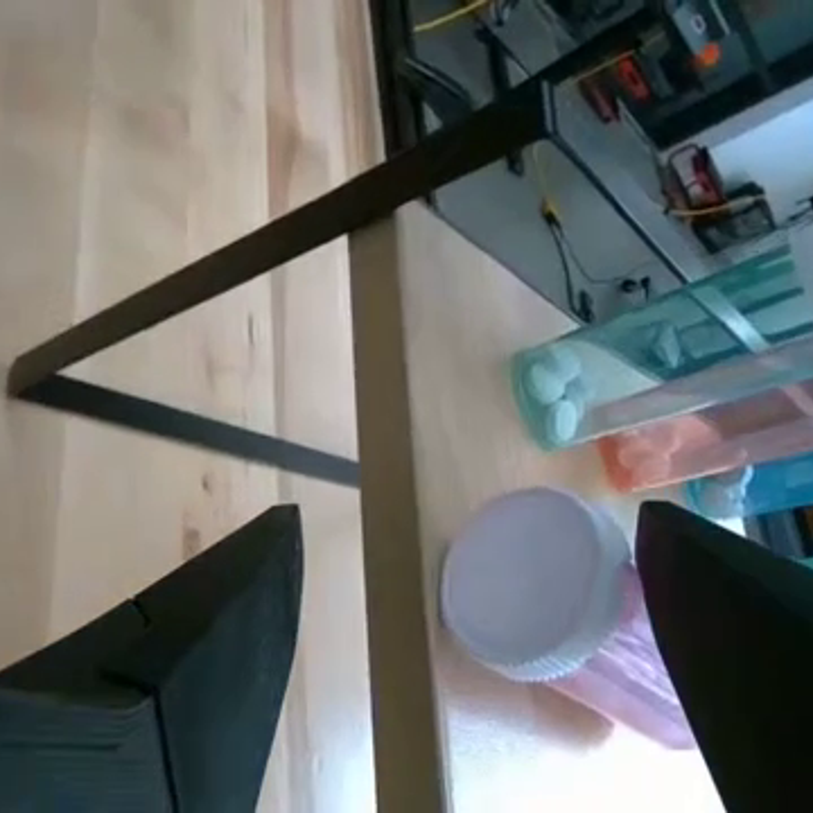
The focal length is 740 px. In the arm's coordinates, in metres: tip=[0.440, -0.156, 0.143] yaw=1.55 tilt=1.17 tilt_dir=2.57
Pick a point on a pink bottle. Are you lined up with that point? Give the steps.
Pink bottle: pixel (545, 597)
Where the gripper would land if it went straight down: (484, 532)
Error right in the picture ≈ 0.002 m
Error up in the picture ≈ -0.011 m
Picture right, in the arm's axes = (cos(yaw), sin(yaw)) = (cos(1.55), sin(1.55)) = (0.021, 1.000)
Picture up, in the arm's axes = (-sin(yaw), cos(yaw)) = (-1.000, 0.021)
Move = error right × picture right + error up × picture up = 0.002 × (0.021, 1.000) + (-0.011) × (-1.000, 0.021) = (0.011, 0.002) m
New position = tip + move = (0.440, -0.156) + (0.011, 0.002) = (0.451, -0.154) m
Length of the move = √(0.011² + 0.002²) = 0.011 m
Lined up (within 0.02 m)? 0.011 < 0.02, so yes
